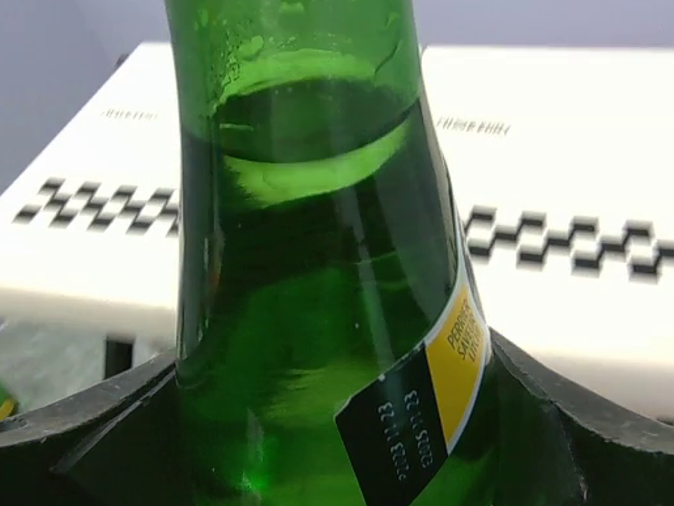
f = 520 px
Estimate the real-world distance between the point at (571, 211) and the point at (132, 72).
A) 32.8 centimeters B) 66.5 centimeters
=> A
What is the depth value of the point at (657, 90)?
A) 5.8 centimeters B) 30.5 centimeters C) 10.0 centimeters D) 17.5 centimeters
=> B
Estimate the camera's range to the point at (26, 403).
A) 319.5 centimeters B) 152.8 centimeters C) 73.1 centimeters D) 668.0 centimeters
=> C
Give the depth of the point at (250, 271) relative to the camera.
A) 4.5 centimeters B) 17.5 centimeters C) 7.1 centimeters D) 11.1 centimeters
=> C
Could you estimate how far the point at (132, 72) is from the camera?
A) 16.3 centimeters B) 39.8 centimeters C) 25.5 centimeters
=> B
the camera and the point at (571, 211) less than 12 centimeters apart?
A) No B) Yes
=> A
